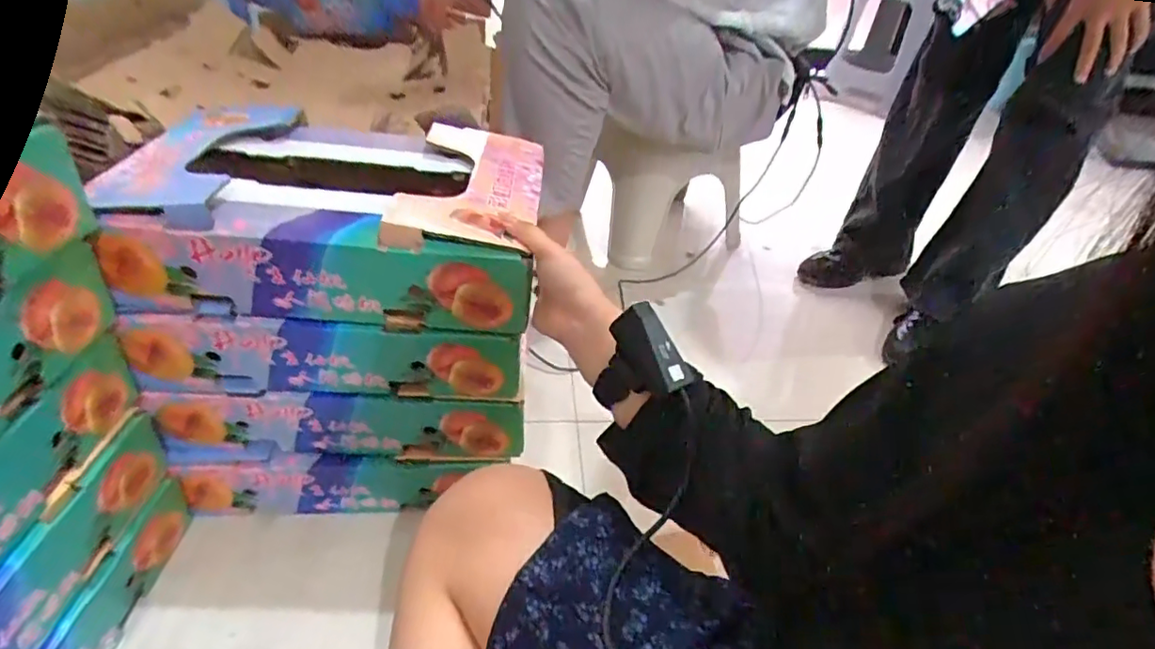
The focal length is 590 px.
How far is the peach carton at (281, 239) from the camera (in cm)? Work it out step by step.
Edge pixels: (102, 225), (523, 253)
Real size ≈ 43.1 cm
Apparent size = √((523 − 102)² + (253 − 225)²) = 422 px
Distance = focal length × real size / apparent size = 590 × 43.1 / 422 = 60.3 cm
